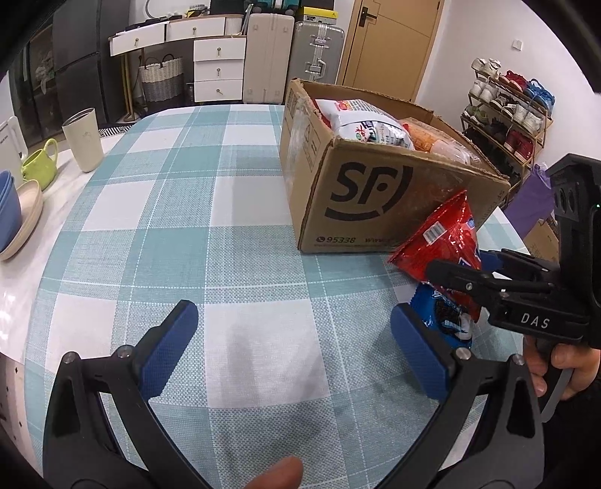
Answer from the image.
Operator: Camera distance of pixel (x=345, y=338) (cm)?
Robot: 14.8 cm
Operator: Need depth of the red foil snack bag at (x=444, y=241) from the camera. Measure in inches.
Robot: 5.8 in
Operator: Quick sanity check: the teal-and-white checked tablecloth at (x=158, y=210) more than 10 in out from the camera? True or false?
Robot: False
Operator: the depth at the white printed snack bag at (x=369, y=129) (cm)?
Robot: 13.2 cm
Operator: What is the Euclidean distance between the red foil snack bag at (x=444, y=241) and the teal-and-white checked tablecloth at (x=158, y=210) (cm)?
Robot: 25.4 cm
